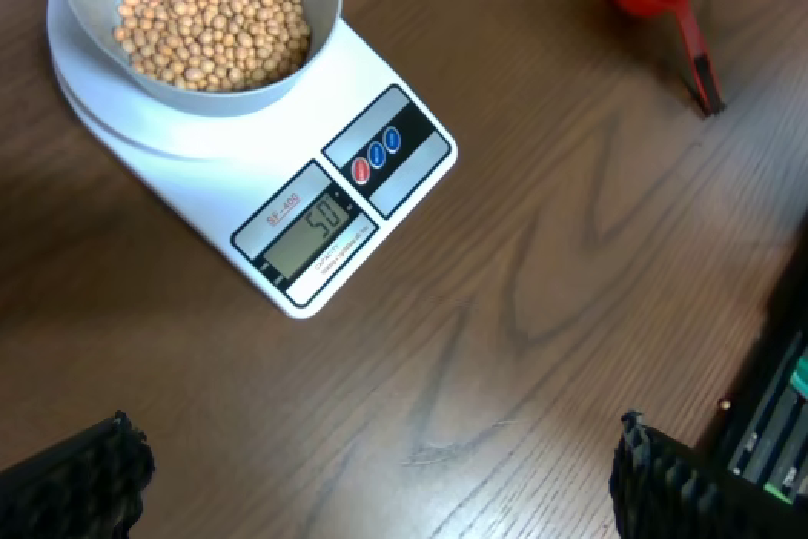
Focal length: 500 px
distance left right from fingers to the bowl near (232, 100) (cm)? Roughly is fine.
7 left
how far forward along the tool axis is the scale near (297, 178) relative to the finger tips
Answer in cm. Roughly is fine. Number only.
20
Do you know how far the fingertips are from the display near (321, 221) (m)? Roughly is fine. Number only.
0.20
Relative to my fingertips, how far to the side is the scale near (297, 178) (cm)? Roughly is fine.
5 left
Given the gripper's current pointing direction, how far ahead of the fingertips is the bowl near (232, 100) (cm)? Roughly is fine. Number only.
16
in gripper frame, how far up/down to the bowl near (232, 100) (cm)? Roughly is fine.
5 up
